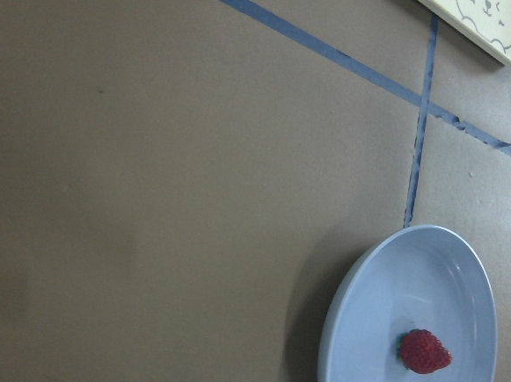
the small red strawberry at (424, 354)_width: 33 mm.
